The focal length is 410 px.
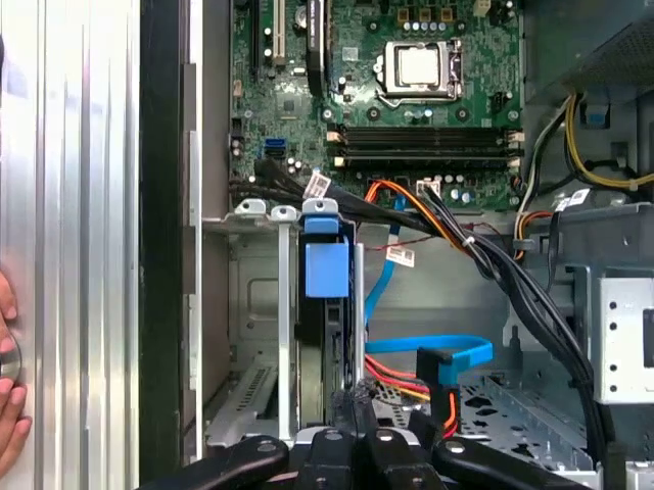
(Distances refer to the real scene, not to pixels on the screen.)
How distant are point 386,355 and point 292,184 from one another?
0.586 feet

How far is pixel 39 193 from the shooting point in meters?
0.357

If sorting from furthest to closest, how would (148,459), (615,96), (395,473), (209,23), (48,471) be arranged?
1. (48,471)
2. (615,96)
3. (209,23)
4. (148,459)
5. (395,473)

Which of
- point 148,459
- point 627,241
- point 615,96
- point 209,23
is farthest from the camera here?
point 615,96

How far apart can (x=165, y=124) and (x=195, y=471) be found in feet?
0.477

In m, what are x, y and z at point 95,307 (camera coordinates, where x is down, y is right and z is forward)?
(0.051, -0.205, 0.358)

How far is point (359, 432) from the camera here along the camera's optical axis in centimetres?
13.0

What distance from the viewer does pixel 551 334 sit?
0.753 feet

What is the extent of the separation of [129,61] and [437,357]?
36.4 centimetres

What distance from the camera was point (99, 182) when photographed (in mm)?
358

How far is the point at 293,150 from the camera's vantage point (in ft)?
1.105

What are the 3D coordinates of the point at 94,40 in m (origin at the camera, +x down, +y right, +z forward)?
(-0.189, -0.207, 0.359)

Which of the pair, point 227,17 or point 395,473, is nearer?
point 395,473

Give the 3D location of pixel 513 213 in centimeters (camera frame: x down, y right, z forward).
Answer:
(-3.2, 16.2, 34.7)

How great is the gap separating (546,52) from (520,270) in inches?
7.13

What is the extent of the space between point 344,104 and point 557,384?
0.890ft

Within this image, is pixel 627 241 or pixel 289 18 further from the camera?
pixel 289 18

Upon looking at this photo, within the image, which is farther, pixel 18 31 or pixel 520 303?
pixel 18 31

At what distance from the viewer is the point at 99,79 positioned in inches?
14.12

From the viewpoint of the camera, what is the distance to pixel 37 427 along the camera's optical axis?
0.358 metres

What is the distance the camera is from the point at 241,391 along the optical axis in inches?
10.89

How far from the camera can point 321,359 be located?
0.667ft

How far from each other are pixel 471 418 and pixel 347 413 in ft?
0.555
